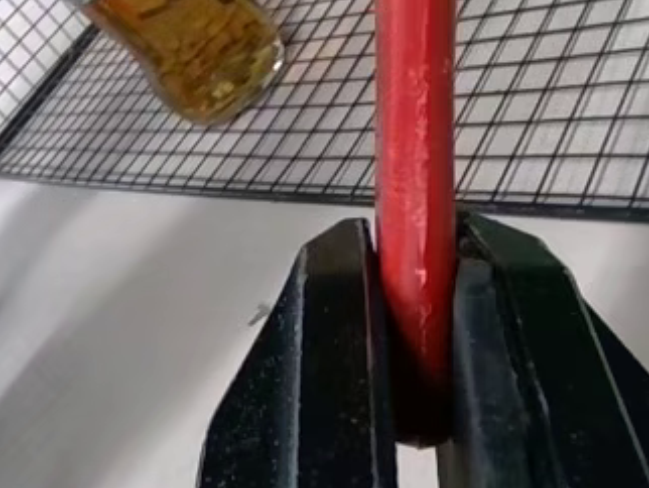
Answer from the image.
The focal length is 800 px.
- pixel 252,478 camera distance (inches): 2.5
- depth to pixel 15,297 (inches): 13.0
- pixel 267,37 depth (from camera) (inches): 11.8
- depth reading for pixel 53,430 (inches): 10.3
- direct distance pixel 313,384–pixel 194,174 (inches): 9.7
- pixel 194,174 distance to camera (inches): 12.0
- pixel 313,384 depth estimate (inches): 2.6
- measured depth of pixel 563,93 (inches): 8.4
